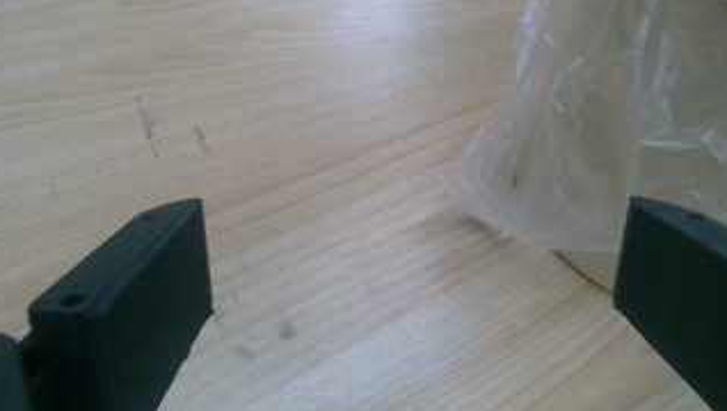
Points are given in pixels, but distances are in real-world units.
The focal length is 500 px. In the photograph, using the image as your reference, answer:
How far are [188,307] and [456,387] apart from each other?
0.392 feet

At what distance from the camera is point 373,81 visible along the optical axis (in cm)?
26.2

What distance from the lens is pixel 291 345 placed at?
18.0 cm

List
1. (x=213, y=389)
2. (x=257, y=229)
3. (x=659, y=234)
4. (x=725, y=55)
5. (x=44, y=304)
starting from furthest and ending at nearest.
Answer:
(x=257, y=229)
(x=213, y=389)
(x=725, y=55)
(x=659, y=234)
(x=44, y=304)

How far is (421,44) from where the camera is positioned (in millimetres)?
283

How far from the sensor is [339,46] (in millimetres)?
276

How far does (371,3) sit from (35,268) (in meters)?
0.228

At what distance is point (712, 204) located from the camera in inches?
5.20

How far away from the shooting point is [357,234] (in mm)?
209

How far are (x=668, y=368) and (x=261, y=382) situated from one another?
0.496 ft

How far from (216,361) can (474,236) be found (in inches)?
4.49

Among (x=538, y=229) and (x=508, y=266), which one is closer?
(x=538, y=229)

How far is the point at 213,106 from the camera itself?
24.1 centimetres

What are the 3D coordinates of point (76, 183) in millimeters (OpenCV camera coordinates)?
(-122, -9, 209)

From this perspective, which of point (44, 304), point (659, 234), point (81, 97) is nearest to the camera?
point (44, 304)

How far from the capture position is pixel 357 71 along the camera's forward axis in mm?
265

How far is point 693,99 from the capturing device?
12.8 cm

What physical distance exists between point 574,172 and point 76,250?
0.614 ft

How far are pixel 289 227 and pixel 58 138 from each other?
0.115 m

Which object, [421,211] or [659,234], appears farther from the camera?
[421,211]

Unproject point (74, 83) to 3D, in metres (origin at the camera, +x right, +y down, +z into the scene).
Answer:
(-0.143, -0.060, 0.242)

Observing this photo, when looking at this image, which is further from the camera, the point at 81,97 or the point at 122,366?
the point at 81,97

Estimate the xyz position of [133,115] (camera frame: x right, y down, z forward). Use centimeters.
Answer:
(-10.9, -4.3, 23.3)
